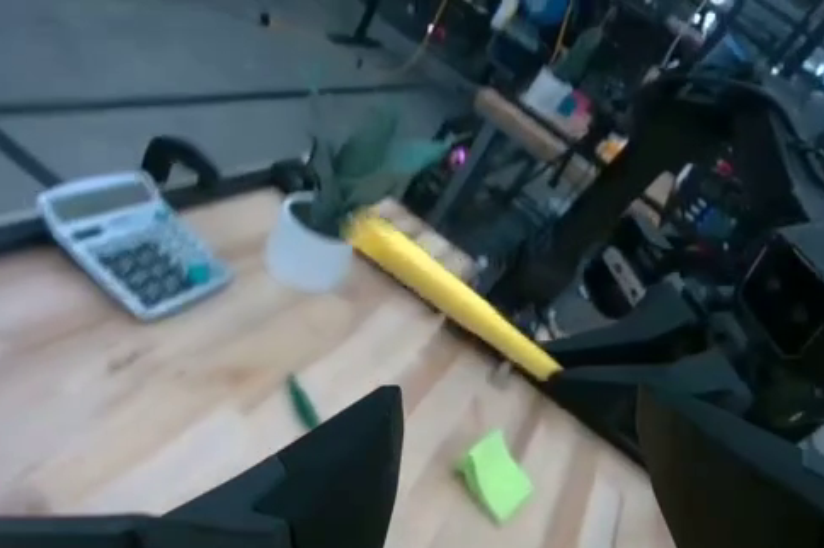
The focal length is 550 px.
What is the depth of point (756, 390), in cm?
25.0
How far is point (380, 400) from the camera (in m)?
0.097
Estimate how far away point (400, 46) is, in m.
4.829
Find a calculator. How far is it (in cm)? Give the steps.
Pixel: (114, 223)
Opposite edges: (78, 181), (185, 305)
Size in the image = √((185 - 78)² + (305 - 181)²) = 164 px
True size ≈ 15.7 cm
Distance = focal length × true size / size in the image = 550 × 15.7 / 164 = 52.7 cm
